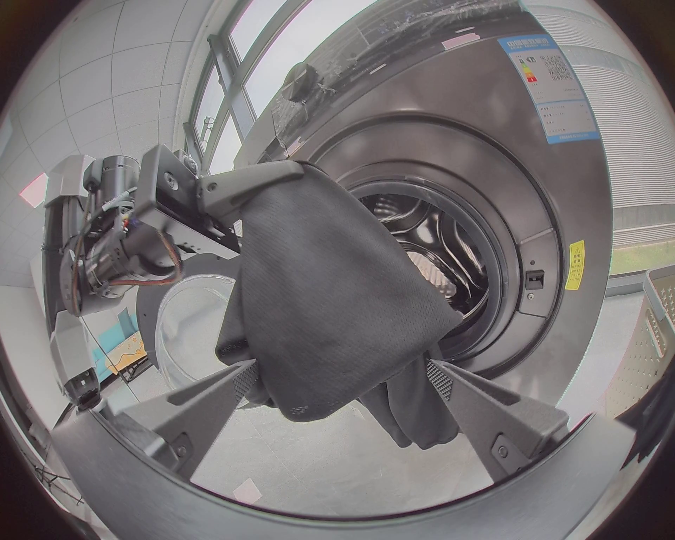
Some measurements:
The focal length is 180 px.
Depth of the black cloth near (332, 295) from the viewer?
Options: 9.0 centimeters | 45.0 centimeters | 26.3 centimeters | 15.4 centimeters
9.0 centimeters

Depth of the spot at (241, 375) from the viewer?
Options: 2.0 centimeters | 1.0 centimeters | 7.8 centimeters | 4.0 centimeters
7.8 centimeters

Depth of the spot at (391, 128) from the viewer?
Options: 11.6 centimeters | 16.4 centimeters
16.4 centimeters

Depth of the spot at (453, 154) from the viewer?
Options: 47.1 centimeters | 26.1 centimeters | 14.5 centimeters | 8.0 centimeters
14.5 centimeters

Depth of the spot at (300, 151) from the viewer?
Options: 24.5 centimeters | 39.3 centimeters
24.5 centimeters

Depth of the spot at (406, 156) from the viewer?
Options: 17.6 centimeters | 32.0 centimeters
17.6 centimeters

